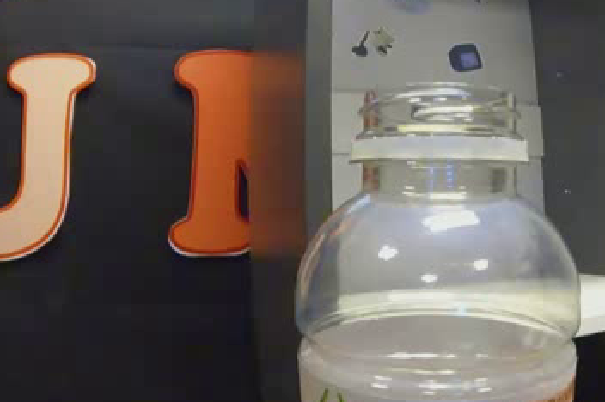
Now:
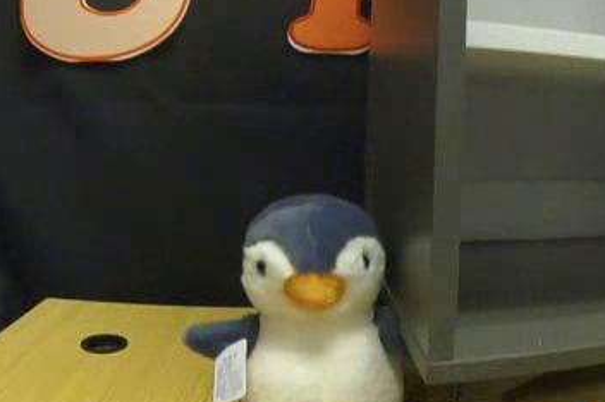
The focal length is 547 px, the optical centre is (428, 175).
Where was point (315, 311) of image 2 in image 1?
out of view
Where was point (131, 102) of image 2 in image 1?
[21, 296]
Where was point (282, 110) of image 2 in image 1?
[169, 310]
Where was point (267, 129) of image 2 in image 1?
[157, 329]
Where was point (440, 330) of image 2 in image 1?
out of view
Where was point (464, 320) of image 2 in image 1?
out of view
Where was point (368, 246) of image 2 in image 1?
out of view
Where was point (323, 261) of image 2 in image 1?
out of view
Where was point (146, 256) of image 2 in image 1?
out of view
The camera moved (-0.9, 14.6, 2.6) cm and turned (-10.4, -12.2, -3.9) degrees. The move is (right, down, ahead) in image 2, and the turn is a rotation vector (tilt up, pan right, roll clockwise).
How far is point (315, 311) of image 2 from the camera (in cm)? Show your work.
Match in image 1: out of view, so can't triangulate
Estimated depth ~ 33.7 cm
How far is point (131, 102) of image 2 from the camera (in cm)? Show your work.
Match in image 1: (21, 296)
Lens distortion: too large to triangulate
Estimated depth ~ 62.5 cm
